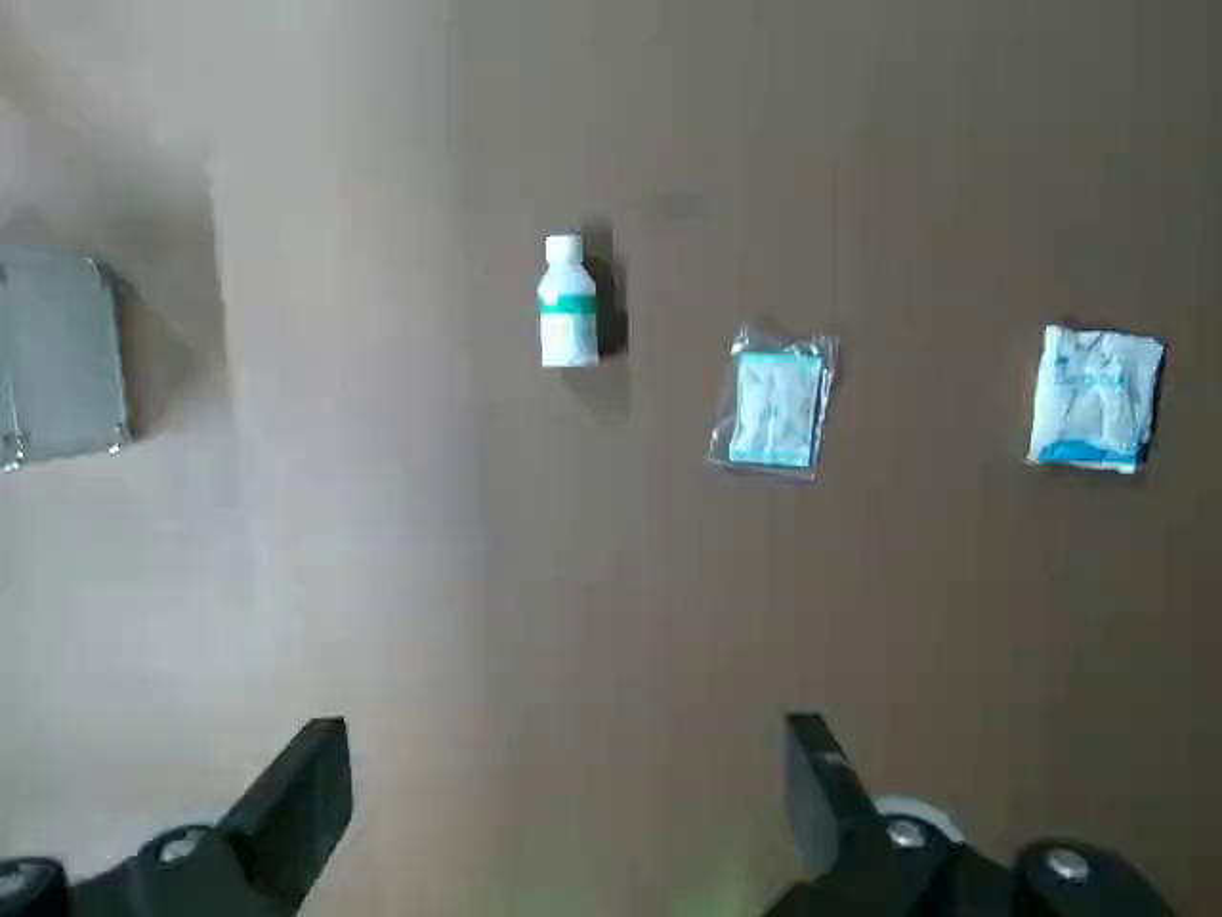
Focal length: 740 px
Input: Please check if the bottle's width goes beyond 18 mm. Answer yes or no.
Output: Yes
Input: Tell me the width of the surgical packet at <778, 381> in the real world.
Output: 85 mm
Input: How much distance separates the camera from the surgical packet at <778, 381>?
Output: 602 mm
